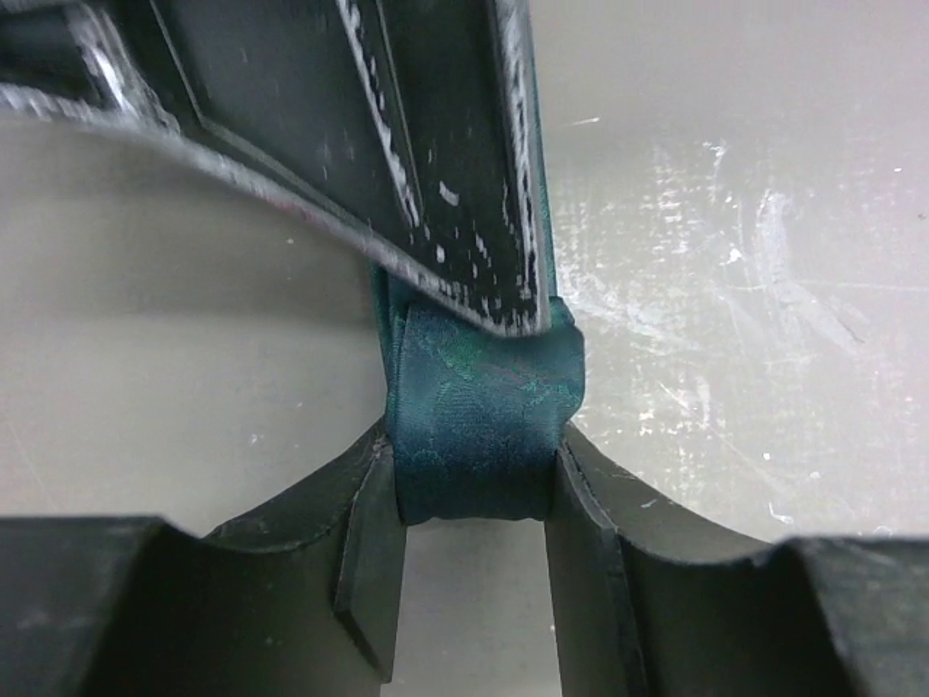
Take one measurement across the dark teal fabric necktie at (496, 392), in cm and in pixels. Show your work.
Physical span ~ 4.1 cm
Opposite edges: (387, 396), (583, 389)
Span in the image = sqrt((583 - 387)**2 + (396 - 389)**2) = 196 px
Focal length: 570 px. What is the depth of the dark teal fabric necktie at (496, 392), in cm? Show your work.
Distance from the camera = focal length * physical span / span in the image = 570 * 4.1 / 196 = 11.9 cm
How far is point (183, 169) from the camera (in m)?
0.16
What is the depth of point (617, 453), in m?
0.15
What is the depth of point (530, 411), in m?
0.12
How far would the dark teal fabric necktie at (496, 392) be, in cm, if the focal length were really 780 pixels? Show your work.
Distance from the camera = focal length * physical span / span in the image = 780 * 4.1 / 196 = 16.3 cm
